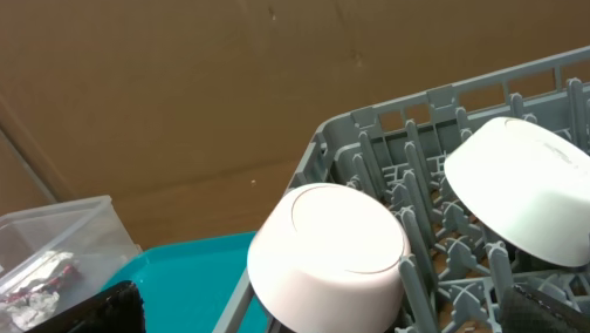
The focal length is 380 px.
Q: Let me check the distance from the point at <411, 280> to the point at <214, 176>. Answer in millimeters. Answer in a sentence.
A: The 3D distance between the point at <411, 280> and the point at <214, 176> comes to 605 millimeters.
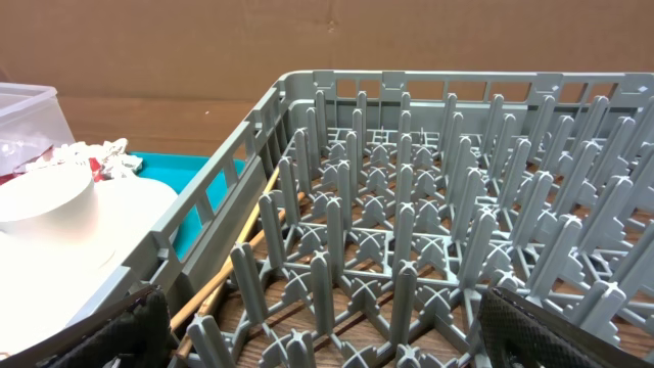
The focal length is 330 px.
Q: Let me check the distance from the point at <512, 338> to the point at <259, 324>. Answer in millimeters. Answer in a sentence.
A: The 3D distance between the point at <512, 338> and the point at <259, 324> comes to 212 millimeters.
